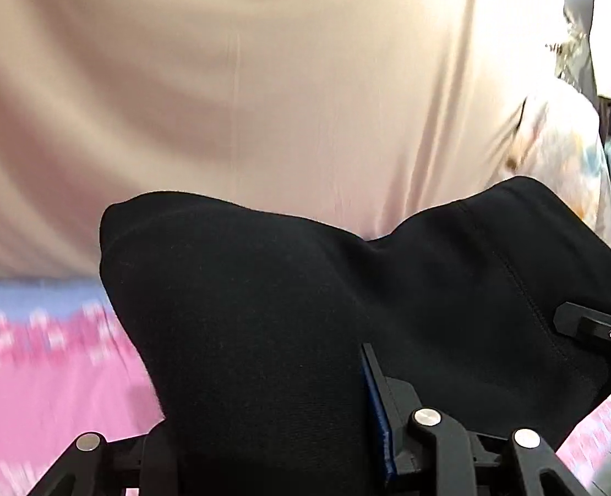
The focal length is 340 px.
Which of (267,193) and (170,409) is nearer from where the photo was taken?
(170,409)

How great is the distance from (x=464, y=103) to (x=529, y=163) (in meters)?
0.24

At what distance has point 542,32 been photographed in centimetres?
55.2

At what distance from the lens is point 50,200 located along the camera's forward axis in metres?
0.41

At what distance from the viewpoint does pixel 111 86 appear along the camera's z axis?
13.40 inches

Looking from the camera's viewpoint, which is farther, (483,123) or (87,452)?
(483,123)

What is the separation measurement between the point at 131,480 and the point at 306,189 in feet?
1.77

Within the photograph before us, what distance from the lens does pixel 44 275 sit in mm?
503

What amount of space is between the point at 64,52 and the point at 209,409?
0.45 metres

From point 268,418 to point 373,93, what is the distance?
1.795ft

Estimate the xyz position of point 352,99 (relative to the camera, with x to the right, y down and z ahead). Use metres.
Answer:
(0.075, -0.241, 0.507)

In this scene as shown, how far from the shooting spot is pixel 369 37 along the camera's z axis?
1.468 feet

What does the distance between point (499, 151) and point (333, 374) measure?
0.83 meters

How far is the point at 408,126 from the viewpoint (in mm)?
591

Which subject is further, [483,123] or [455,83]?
[483,123]

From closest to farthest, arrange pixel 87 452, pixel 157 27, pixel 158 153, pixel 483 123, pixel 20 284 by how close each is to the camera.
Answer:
pixel 87 452, pixel 157 27, pixel 158 153, pixel 20 284, pixel 483 123

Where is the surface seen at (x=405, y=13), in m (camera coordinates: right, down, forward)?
(0.165, -0.389, 0.442)

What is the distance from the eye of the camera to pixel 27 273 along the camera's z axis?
48.3 centimetres

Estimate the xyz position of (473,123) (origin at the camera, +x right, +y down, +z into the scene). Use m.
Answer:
(0.365, -0.277, 0.641)

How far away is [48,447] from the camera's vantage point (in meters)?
0.25

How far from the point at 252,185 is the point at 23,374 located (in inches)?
18.06

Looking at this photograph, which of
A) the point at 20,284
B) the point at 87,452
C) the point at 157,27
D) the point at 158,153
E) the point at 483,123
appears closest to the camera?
the point at 87,452

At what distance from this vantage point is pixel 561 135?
596 mm
